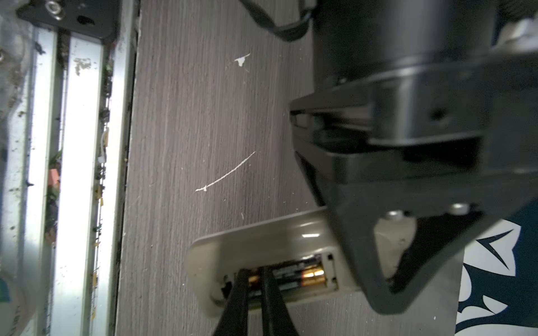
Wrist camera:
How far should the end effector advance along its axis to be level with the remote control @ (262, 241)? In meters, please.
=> 0.007
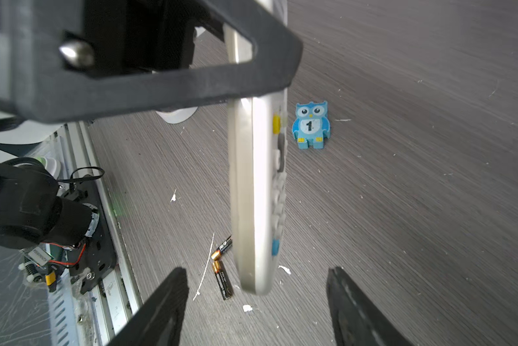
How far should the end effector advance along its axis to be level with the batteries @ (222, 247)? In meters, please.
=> 0.146
